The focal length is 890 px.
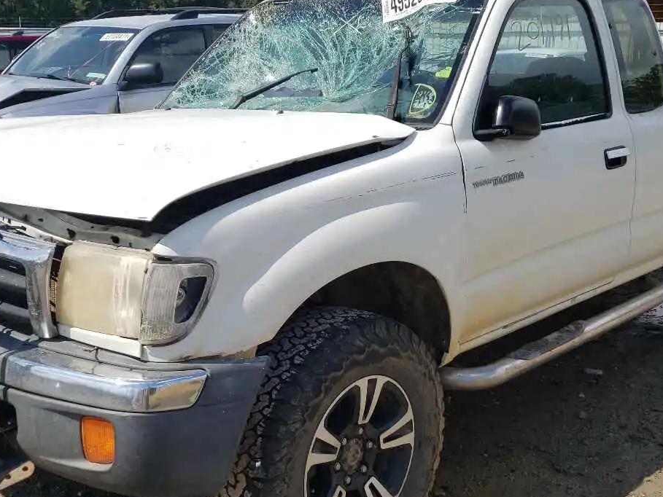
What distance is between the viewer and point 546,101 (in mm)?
3833

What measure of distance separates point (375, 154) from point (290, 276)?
65 centimetres

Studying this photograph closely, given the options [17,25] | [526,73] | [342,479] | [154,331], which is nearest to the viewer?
[154,331]

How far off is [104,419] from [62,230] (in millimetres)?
657

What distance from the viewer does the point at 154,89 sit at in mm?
8628

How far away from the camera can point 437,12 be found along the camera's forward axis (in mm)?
3705

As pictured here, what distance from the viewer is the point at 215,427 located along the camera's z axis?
248cm

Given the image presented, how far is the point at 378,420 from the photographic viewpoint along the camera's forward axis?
3052 millimetres

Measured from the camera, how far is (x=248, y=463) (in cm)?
263

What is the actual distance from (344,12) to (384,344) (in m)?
1.73

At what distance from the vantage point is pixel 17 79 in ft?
28.2

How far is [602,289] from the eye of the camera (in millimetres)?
4309

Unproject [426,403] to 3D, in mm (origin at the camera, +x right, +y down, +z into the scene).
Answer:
(334, 546, 3122)

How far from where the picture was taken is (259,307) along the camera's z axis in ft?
8.50

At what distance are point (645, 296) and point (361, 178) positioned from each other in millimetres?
2268

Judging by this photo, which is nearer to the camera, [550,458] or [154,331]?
[154,331]

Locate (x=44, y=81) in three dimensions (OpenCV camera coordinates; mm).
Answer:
(-2695, -1560, 8510)

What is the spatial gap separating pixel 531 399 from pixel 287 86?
2087 millimetres

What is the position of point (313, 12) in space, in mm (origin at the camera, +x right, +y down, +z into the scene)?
(-80, -1078, 4165)

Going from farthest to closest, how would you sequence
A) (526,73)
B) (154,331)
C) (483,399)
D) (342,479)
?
(483,399) > (526,73) > (342,479) > (154,331)

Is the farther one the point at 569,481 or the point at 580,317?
the point at 580,317

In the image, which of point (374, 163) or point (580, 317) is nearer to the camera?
point (374, 163)

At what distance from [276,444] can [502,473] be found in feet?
5.17
